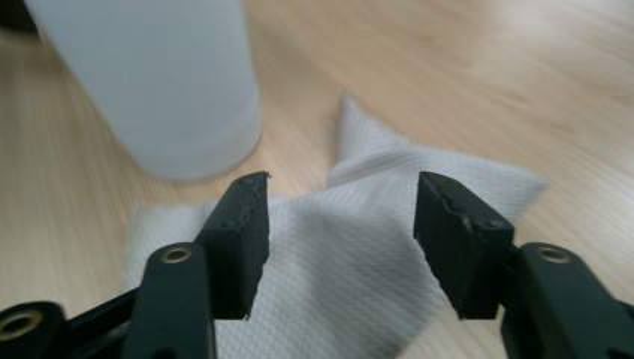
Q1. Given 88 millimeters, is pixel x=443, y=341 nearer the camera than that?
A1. No

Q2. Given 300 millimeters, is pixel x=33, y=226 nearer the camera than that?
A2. Yes

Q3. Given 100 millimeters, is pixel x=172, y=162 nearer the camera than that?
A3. No

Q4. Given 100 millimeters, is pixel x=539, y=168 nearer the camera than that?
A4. No

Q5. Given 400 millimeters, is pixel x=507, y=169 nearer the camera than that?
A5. Yes

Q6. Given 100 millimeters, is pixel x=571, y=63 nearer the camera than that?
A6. No

